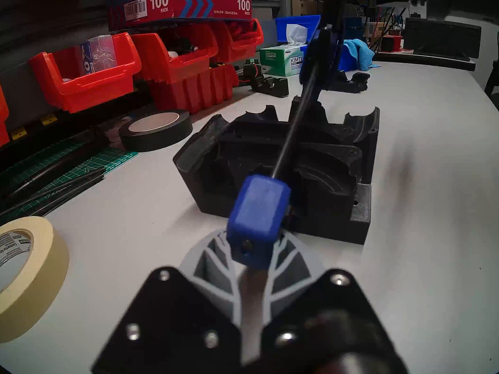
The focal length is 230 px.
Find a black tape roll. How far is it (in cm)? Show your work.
Pixel: (159, 130)
Opposite edges: (122, 142), (190, 119)
Size in the image = √((190 - 122)² + (142 - 119)²) = 72 px
Actual size ≈ 10.3 cm
Depth = focal length · actual size / size in the image = 230 · 10.3 / 72 = 32.9 cm
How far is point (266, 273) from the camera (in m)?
0.141
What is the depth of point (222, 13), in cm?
33.3
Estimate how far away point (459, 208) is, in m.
0.162
